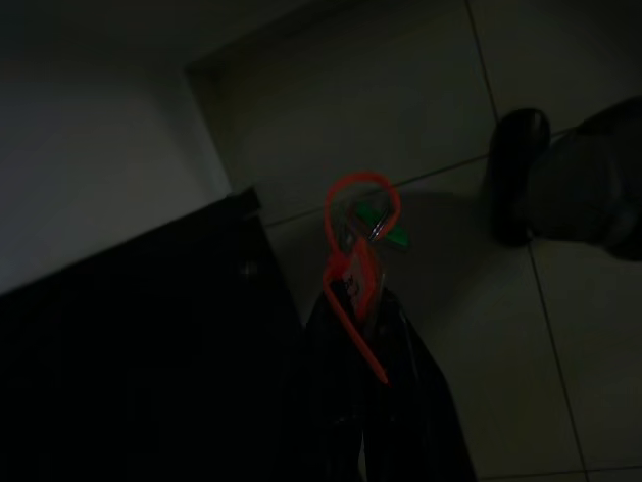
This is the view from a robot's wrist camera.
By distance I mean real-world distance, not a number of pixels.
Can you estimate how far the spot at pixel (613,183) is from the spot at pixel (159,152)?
roughly 50.4 cm
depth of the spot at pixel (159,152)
roughly 54.7 cm
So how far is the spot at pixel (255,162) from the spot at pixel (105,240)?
roughly 28.4 cm
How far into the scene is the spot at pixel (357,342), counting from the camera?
roughly 7.5 cm
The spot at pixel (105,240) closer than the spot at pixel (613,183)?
no
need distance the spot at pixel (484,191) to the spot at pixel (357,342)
roughly 57.6 cm
